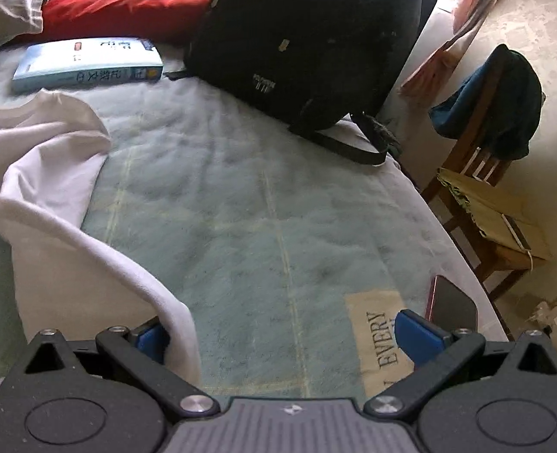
The point at <434, 282> is at a depth of 349 mm.
Comparing the point at <235, 98> with the point at <554, 298>, the object at greater depth is the point at <554, 298>.
Taking depth into account, the point at <554, 298> and the point at <235, 98> are 1300 mm apart.
Between the point at <258, 203> and the point at <234, 406>, the object deeper in the scene is the point at <258, 203>.
